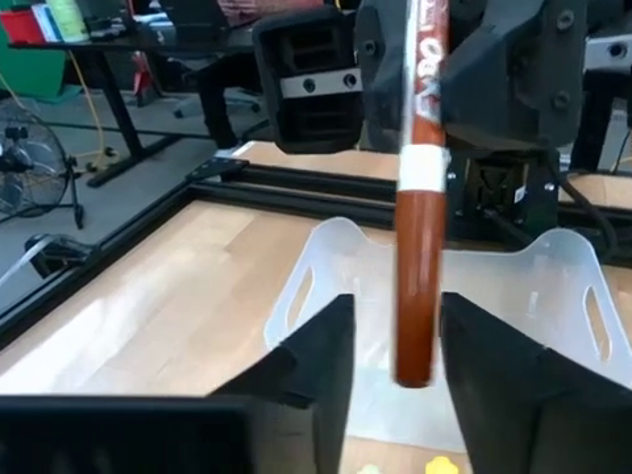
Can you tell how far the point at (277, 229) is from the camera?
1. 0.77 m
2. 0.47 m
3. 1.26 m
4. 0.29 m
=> 2.
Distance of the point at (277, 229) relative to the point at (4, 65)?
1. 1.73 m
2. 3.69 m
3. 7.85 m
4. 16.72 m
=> 2.
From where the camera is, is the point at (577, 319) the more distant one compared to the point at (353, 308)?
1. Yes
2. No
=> 1.
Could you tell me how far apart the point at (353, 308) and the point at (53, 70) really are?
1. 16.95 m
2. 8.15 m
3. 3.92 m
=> 3.
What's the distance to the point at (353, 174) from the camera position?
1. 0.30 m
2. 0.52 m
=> 2.
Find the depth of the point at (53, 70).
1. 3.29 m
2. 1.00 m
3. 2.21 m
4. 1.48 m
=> 1.
